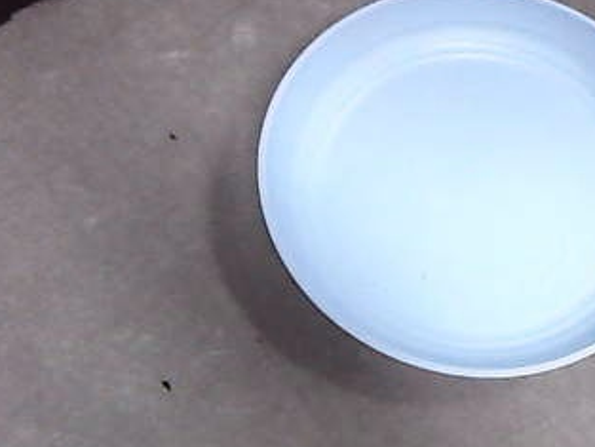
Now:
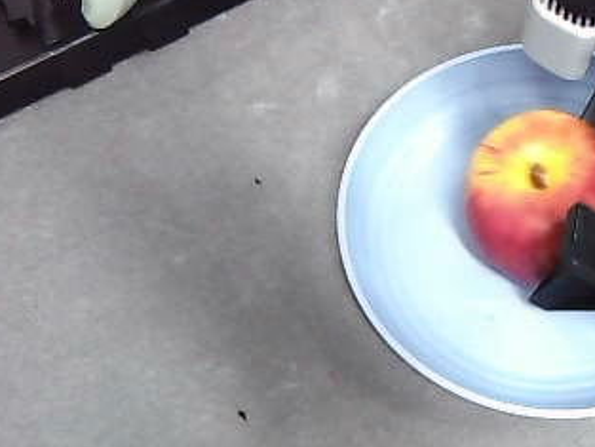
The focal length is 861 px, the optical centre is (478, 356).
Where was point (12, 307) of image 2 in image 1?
out of view
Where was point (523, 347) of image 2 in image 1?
[458, 305]
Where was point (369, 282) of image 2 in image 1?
[295, 242]
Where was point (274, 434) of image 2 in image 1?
[201, 404]
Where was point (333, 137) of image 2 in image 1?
[253, 88]
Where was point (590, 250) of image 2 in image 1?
moved
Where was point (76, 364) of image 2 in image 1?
out of view
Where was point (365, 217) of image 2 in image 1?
[289, 173]
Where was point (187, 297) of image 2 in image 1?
[102, 262]
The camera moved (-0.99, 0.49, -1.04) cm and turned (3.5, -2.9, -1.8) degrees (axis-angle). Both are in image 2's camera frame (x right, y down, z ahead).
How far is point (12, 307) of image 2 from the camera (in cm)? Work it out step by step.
Match in image 1: out of view, so can't triangulate
Depth by eye ≈ 40.1 cm
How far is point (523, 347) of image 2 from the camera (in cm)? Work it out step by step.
Match in image 1: (458, 305)
Lens distortion: small
Corrected for the turn = (458, 305) rotated by (-3.5, 2.9, 1.8) degrees = (502, 358)
Shift in x = 502 - 523 = -21 px
Pixels from centre = 502 - 478 = 24 px
Depth = (focal length * move right - pixels from centre * move ahead) / shift = (861 * (-0.99) - 24 * (-1.04)) / (-21) = (-852.39 - (-24.96)) / (-21) = -827.43 / (-21) = 39.4 cm
